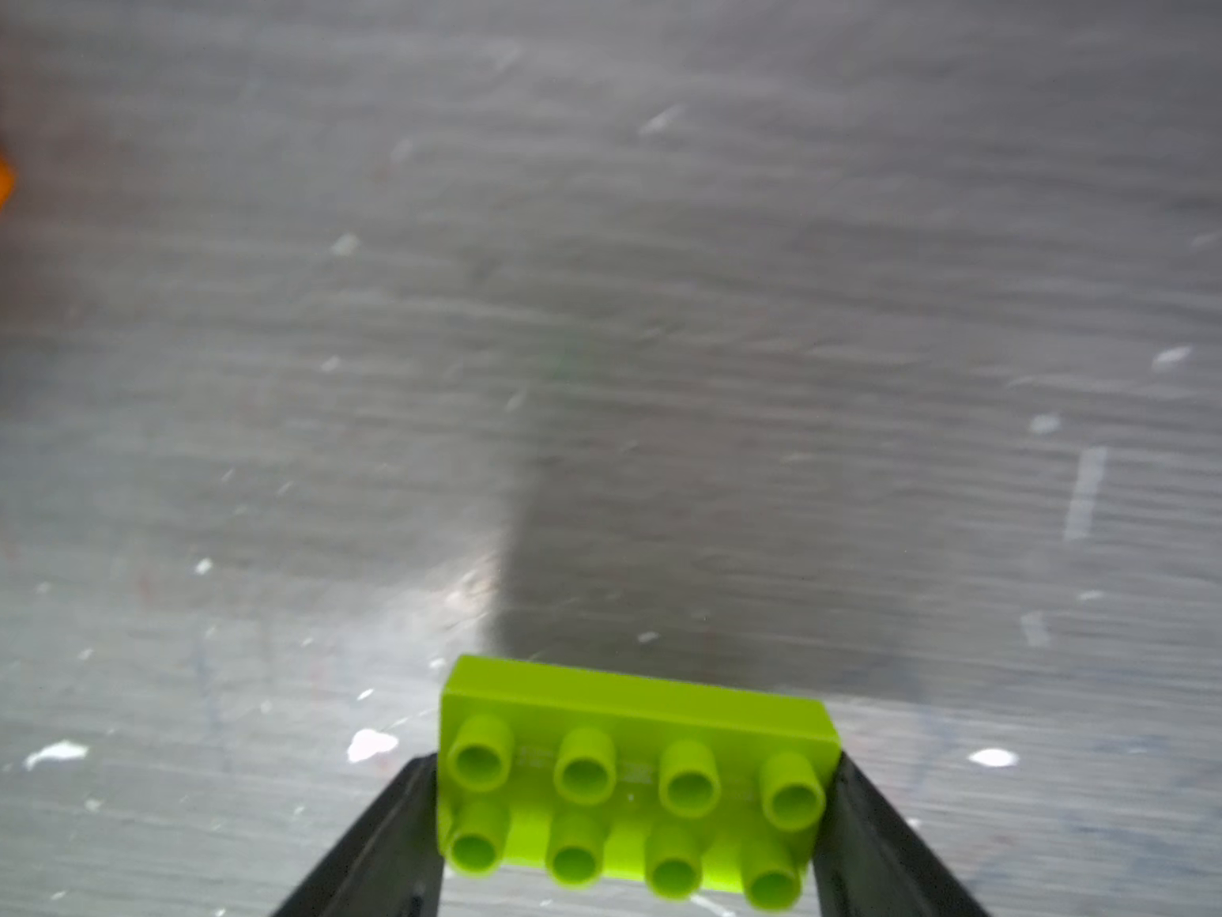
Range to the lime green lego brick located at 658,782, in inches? 3.2
